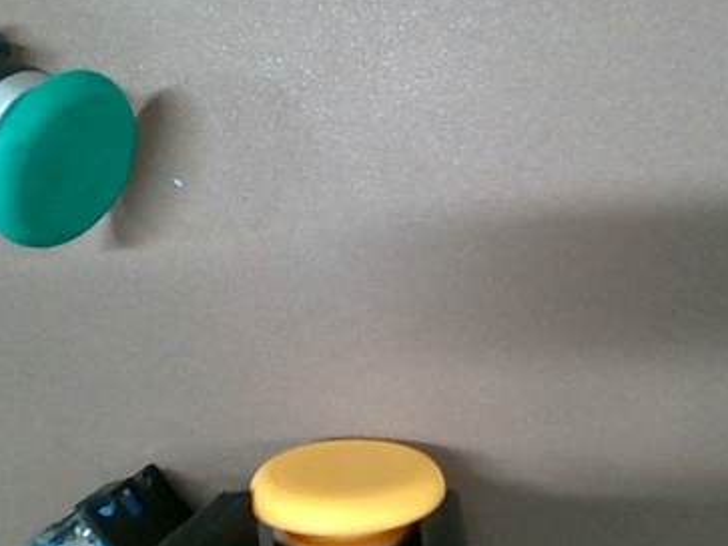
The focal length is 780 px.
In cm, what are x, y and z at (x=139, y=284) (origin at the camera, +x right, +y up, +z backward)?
(-5.2, -0.2, -18.2)

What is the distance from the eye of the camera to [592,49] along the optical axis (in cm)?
14.7

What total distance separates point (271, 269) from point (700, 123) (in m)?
0.093

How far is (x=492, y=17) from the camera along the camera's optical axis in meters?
0.152

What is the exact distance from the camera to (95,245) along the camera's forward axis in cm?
18.4

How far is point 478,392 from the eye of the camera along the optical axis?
0.533 feet

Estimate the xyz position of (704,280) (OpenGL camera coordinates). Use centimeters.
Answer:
(6.5, -0.1, -14.6)

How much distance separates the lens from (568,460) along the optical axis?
6.25 inches

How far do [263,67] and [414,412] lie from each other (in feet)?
0.265

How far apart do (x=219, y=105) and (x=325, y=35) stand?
2.8 centimetres

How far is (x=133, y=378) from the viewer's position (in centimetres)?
18.6

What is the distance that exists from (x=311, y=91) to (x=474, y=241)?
47 millimetres

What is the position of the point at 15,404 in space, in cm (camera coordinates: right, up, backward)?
(-8.7, -3.3, -19.6)

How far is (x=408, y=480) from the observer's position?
14.7 centimetres

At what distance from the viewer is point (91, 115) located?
158 millimetres

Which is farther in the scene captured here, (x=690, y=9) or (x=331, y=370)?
(x=331, y=370)

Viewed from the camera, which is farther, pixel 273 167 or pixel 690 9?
pixel 273 167

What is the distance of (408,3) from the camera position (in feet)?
0.512

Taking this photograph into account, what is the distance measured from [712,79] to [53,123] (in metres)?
0.126

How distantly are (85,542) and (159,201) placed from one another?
2.98 inches

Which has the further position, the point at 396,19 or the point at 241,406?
the point at 241,406
